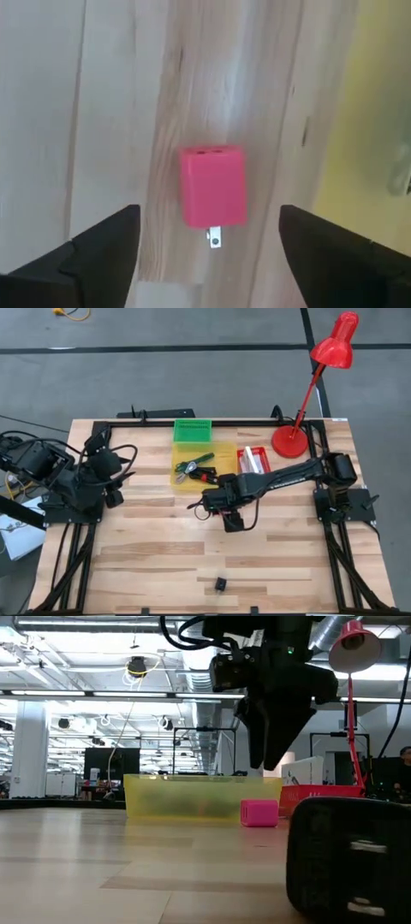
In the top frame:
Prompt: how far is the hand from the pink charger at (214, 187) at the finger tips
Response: 1.6 in

